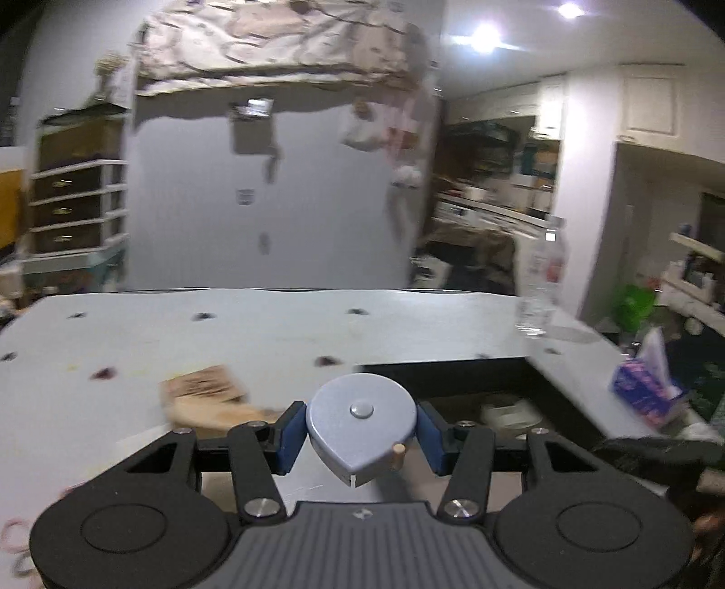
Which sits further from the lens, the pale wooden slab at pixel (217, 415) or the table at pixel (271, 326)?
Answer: table
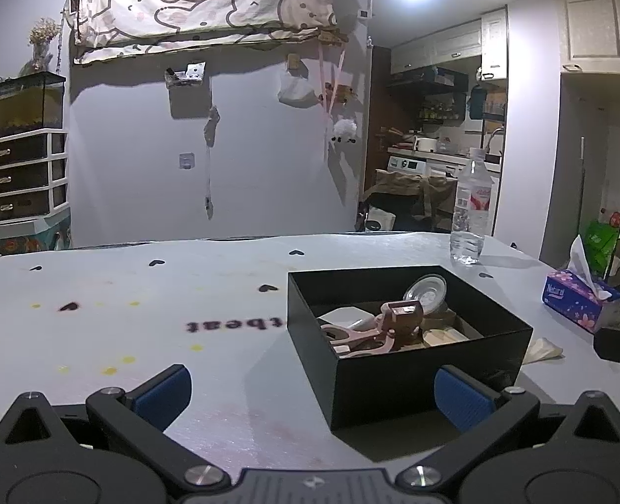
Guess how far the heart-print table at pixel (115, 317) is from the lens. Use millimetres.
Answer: 426
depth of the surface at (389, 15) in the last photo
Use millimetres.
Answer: 2411
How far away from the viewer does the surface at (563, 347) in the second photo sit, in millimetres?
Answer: 389
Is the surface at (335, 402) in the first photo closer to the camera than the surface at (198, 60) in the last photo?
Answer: yes
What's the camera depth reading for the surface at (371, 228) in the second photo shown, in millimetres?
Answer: 1454
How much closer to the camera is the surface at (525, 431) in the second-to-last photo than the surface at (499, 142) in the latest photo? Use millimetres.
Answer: 2106
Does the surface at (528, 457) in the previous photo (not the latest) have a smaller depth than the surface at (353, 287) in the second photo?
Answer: yes
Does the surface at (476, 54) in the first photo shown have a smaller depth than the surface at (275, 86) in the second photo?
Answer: no
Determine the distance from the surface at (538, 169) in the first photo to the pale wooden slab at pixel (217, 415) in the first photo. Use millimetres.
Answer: 2502
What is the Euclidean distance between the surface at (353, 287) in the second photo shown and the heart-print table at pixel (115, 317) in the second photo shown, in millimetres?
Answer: 306
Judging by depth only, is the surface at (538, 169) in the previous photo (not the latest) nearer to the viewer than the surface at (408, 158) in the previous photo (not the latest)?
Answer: no
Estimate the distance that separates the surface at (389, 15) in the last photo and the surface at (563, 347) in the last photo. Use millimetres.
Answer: 2840
